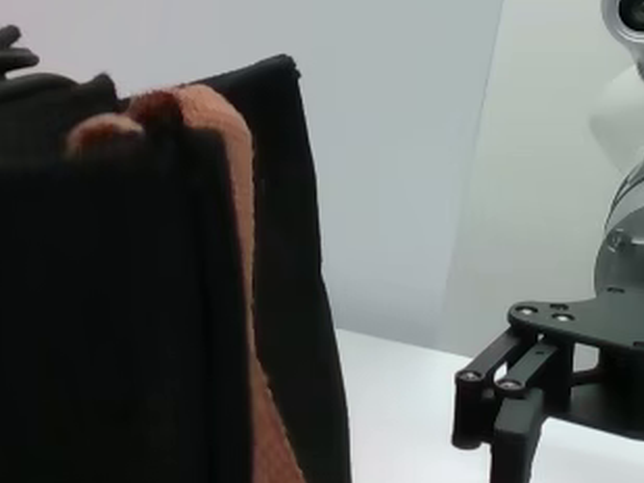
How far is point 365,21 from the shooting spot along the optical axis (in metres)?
0.824

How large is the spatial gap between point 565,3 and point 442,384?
100.4cm

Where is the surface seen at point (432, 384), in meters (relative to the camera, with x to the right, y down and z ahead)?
(0.068, 0.088, 0.791)

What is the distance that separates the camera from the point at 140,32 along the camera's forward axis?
2.773ft

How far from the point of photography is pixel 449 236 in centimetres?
84.9

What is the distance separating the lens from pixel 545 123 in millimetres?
1721

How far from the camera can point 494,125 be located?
1730 mm

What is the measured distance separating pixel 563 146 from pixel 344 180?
0.938 metres

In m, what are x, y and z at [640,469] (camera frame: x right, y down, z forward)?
(0.178, 0.128, 0.711)

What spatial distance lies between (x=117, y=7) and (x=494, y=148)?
3.178 ft

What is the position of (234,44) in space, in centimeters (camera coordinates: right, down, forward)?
(-5.8, -13.0, 83.8)

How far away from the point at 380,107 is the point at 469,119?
0.197 ft

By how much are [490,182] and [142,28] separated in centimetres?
97.3

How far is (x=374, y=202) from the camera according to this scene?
2.782ft

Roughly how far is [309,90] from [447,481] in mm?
302

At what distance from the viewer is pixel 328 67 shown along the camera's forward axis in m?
0.833

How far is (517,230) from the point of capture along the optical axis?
5.772 ft

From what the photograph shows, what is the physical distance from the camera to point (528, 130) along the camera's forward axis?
1726mm
